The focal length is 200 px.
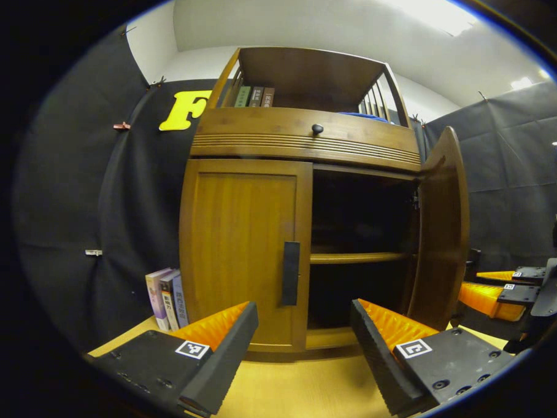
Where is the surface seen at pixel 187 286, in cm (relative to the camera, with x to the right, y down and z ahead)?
(-21.7, 20.2, 39.0)

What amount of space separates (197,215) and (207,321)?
1.085 ft

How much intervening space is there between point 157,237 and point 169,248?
0.082 metres

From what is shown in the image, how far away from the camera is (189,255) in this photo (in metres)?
0.395

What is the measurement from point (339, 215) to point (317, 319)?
0.447 metres

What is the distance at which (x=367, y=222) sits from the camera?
27.82 inches

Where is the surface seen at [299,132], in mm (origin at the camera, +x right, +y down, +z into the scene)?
(43, -200, 418)

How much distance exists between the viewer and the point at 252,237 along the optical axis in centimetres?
40.5

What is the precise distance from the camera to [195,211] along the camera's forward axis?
405 millimetres

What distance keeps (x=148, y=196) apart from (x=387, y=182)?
99.6 cm

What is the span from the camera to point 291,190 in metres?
0.411

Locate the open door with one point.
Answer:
(443, 232)

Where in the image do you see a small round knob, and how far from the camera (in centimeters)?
[317,129], 39.8 centimeters

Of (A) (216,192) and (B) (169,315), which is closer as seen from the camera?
(A) (216,192)

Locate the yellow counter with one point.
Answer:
(292, 391)

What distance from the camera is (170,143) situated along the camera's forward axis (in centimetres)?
83.1

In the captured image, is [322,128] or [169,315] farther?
[169,315]

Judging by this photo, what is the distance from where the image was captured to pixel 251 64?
1.968 feet

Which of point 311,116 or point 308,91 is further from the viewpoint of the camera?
point 308,91

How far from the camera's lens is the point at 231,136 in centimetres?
41.8
